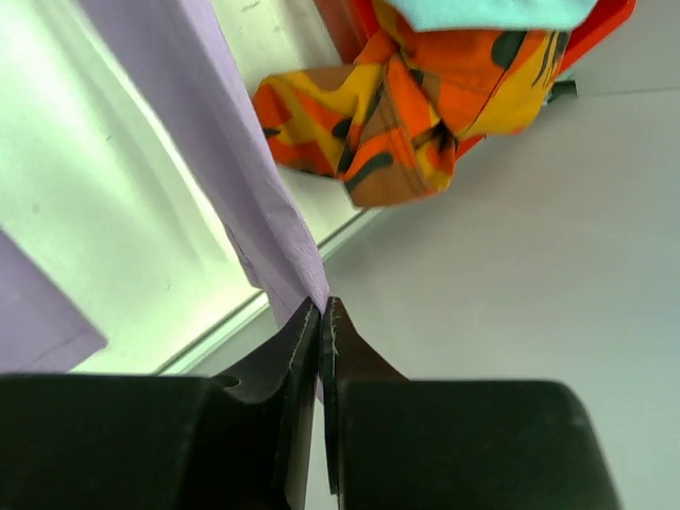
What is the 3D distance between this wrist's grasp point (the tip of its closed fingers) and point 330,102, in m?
0.166

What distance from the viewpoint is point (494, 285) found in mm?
309

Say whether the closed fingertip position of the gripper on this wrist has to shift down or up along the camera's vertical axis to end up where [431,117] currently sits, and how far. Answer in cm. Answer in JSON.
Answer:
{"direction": "up", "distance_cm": 11.3}

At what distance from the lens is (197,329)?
34.8 cm

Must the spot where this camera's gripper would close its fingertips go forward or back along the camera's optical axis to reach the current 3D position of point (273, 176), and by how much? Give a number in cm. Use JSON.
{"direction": "back", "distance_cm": 3.0}

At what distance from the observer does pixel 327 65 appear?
0.344m

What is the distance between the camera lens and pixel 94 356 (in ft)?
1.025

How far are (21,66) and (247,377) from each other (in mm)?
283

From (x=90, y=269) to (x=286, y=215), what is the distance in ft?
0.781

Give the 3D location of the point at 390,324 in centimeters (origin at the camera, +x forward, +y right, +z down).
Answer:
(32.5, 3.9, 4.9)

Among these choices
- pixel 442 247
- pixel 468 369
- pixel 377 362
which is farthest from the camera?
pixel 442 247

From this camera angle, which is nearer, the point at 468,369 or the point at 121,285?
the point at 468,369

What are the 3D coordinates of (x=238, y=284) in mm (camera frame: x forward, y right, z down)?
(357, -87, 20)

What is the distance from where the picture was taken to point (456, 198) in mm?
422

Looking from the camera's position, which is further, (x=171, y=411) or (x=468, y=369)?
(x=468, y=369)

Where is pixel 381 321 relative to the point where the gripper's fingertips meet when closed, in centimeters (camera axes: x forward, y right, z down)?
(18.2, 3.9, 3.1)

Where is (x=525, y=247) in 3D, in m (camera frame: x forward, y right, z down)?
(0.325, 0.145, -0.011)

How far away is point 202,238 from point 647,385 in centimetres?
30.4

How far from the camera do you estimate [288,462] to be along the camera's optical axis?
6.2 cm

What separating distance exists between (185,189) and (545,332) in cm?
27.2

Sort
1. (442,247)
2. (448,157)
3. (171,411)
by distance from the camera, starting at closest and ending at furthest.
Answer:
(171,411)
(448,157)
(442,247)

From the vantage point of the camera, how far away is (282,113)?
0.997 ft

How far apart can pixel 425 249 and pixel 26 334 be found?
0.316 m

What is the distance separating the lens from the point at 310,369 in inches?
3.39

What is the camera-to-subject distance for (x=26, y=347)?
0.288 meters

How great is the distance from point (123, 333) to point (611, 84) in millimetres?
560

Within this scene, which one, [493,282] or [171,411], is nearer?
[171,411]
